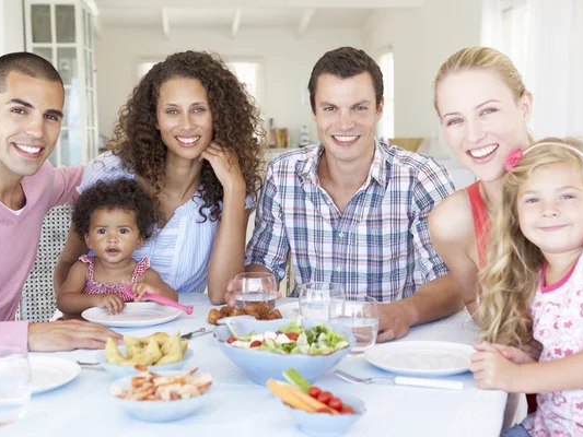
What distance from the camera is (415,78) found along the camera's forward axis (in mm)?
7911

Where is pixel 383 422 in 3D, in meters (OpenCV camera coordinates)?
(0.14, 0.32, 1.10)

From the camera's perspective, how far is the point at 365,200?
7.40ft

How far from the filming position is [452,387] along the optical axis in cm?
124

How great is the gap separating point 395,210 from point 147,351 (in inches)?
47.1

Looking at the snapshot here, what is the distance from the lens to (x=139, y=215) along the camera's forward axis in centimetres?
213

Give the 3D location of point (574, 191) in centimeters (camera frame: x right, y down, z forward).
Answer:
(59, -6, 145)

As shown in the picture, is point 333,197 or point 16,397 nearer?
point 16,397

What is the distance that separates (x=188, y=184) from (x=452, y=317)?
100cm

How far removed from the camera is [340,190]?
232cm

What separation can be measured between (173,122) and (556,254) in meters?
1.23

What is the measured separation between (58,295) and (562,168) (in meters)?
1.39

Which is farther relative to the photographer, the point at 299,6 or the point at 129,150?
the point at 299,6

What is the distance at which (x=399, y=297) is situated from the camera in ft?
7.56

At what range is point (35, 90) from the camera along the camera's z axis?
1908 millimetres

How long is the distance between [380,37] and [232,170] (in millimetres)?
8240

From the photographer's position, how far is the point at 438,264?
2074 mm

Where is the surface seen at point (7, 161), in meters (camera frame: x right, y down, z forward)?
(-0.78, -0.16, 1.91)

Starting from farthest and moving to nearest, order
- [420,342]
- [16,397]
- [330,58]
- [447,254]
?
[330,58] > [447,254] > [420,342] > [16,397]

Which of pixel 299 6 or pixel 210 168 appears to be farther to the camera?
pixel 299 6

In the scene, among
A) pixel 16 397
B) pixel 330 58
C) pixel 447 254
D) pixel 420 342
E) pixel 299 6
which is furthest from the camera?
pixel 299 6

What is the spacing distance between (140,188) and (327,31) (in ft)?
32.6

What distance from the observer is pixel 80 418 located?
1.11 meters
